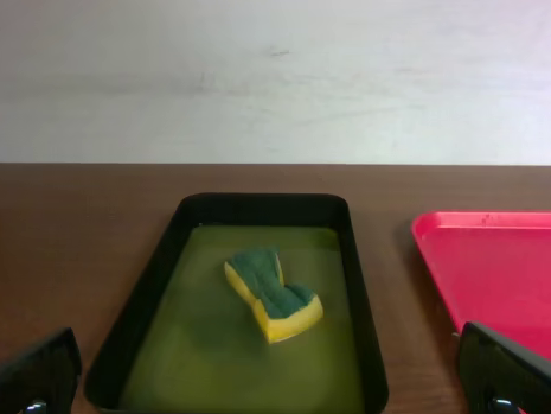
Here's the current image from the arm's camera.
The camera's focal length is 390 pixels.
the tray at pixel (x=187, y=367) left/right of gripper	Left
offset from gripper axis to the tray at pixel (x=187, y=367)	6.3 cm to the left, 16.3 cm down
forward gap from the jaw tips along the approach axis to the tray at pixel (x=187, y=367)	13.8 cm
